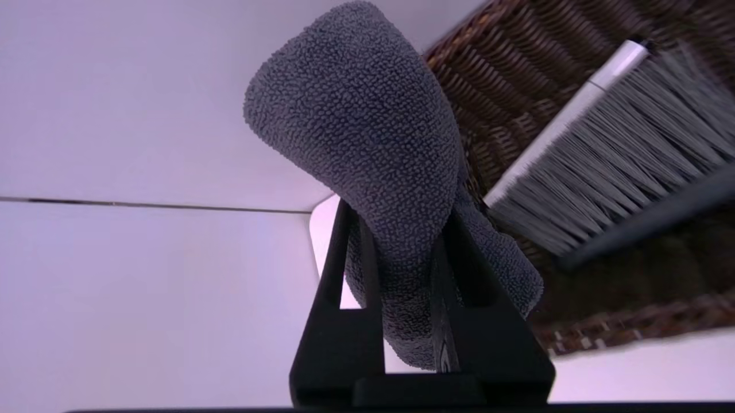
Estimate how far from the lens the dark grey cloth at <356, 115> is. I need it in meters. around 0.099 m
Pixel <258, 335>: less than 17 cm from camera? no
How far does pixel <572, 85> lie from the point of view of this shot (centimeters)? around 27.8 cm
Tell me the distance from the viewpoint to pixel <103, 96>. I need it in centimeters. around 23.0 cm
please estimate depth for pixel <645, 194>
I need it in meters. around 0.194 m
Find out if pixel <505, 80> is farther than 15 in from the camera no
